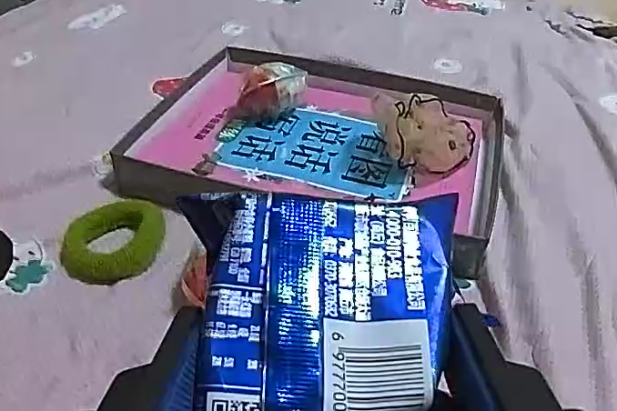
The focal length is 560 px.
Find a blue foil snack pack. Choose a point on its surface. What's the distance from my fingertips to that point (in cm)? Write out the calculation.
Where the fingertips would meet: at (335, 327), depth ≈ 12.9 cm
Blue foil snack pack: at (323, 348), depth ≈ 10.5 cm
Ahead = object depth - fingertip depth = 10.5 - 12.9 = -2.4 cm
Right of the fingertips ≈ -0.3 cm
Down from the fingertips ≈ -0.2 cm
Distance = √(ahead² + right² + down²) = √((-2.4)² + (-0.3)² + (-0.2)²) = 2.4 cm
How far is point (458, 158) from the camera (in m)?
0.481
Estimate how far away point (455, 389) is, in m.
0.102
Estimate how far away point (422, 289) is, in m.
0.115
